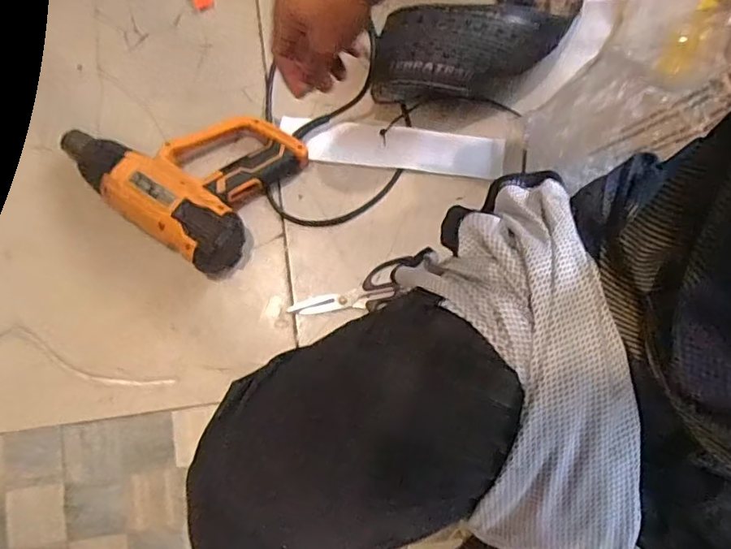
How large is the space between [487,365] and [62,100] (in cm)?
67.2

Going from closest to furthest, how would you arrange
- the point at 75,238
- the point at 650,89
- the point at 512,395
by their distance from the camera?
the point at 512,395 → the point at 650,89 → the point at 75,238

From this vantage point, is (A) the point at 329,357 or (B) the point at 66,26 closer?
(A) the point at 329,357

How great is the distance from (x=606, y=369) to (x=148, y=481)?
54.6 cm

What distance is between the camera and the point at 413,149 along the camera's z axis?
0.74 metres

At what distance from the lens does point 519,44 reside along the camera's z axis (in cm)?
66.1

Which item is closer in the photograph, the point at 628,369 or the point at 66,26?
the point at 628,369

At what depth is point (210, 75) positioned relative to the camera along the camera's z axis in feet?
2.50

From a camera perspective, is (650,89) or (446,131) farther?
(446,131)

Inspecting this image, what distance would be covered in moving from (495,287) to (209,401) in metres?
0.43

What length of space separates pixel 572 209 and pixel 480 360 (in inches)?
5.97

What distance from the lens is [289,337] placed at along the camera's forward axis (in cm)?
69.1

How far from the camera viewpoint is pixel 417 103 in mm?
742

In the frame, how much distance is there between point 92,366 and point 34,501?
16.7 cm

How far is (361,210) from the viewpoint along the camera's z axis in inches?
28.92

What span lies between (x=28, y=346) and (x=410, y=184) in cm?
52.6

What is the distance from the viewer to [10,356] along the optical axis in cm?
69.1

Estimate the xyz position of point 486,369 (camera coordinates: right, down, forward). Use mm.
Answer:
(81, 64, 374)

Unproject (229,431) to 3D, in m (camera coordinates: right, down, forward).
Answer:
(-0.100, 0.115, 0.405)

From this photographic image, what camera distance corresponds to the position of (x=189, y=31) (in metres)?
0.77

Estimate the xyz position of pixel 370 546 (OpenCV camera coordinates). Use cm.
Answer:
(0.4, 20.0, 40.6)

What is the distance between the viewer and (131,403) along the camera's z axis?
67.7cm

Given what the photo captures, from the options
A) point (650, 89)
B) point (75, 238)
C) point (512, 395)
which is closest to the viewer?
point (512, 395)
